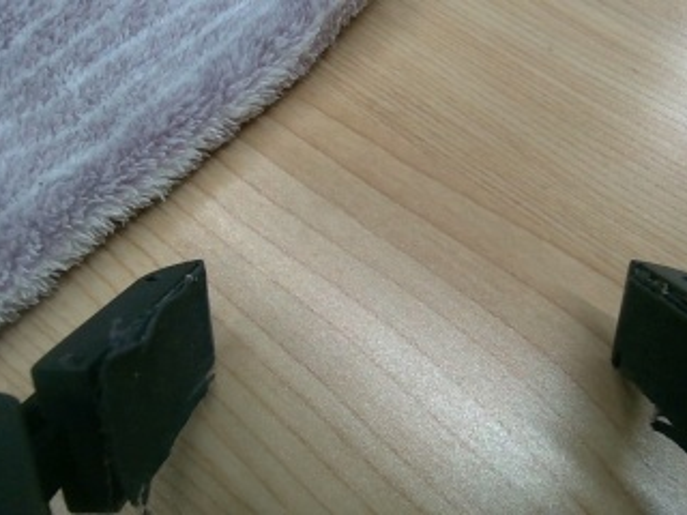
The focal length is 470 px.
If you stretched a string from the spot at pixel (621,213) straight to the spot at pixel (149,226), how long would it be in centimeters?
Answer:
around 12.2 cm
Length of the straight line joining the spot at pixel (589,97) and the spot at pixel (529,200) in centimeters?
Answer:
around 4.3 cm
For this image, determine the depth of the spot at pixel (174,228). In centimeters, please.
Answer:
around 12.2 cm
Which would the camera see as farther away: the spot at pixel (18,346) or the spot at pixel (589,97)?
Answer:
the spot at pixel (589,97)
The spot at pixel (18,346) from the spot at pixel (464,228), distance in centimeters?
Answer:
around 10.9 cm
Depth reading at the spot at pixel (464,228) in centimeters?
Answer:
around 11.7 cm
